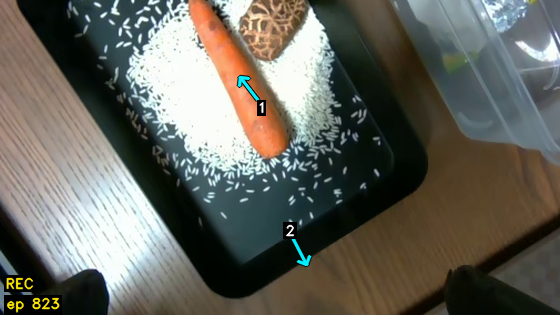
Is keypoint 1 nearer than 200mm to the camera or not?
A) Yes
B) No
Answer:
B
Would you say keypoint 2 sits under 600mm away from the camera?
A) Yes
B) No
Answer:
A
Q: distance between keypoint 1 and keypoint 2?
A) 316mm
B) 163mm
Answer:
B
